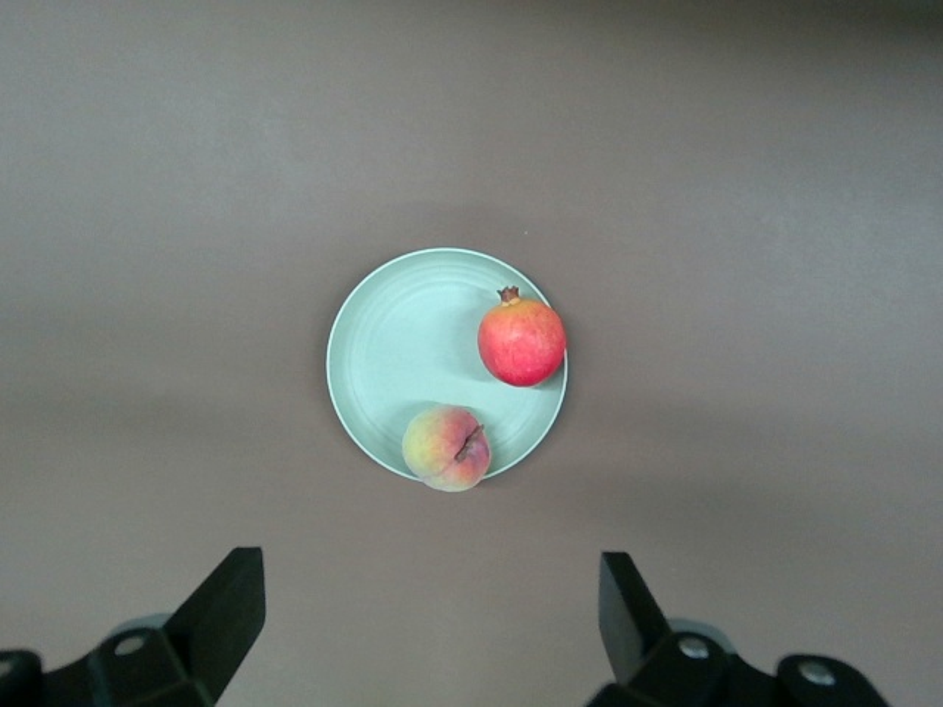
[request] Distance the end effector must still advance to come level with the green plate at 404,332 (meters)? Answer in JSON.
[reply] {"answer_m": 0.393}
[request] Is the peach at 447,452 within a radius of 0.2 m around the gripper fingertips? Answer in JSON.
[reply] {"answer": false}
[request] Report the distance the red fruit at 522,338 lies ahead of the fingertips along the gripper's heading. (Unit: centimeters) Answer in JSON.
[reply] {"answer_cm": 31.8}
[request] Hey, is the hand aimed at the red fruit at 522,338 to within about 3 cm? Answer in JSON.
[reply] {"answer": false}
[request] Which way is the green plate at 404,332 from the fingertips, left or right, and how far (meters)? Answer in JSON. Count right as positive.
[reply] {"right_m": -0.053}
